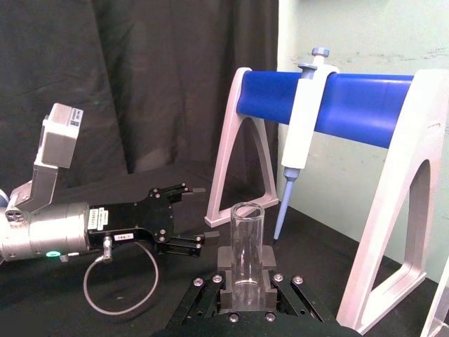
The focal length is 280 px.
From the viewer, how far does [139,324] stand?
331 mm

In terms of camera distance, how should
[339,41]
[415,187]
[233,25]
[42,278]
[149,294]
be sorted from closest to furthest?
[415,187], [149,294], [42,278], [339,41], [233,25]

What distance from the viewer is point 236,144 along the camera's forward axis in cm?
92.5

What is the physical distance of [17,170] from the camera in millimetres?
636

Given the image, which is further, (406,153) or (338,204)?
(338,204)

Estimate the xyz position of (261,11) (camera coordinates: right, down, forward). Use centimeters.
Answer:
(10.6, -44.3, 76.8)

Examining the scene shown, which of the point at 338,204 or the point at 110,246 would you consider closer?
the point at 110,246

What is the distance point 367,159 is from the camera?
73.0cm

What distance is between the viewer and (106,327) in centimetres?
32.8

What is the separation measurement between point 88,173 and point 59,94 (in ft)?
0.677

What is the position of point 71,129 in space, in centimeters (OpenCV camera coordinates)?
(-12.5, -3.3, 22.5)

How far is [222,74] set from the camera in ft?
2.640

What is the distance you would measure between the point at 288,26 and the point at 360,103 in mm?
630

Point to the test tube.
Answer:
(246, 239)

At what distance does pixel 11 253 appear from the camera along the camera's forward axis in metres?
0.279

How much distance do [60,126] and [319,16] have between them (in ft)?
2.375

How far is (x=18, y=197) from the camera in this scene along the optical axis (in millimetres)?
266

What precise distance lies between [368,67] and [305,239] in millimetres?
449
